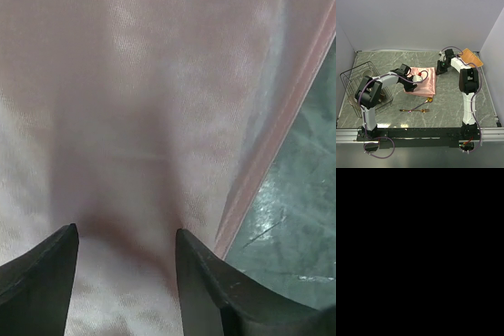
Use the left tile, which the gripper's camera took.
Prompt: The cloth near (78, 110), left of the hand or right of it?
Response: Hmm, left.

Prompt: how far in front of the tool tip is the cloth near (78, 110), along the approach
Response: Still 4.2 centimeters.

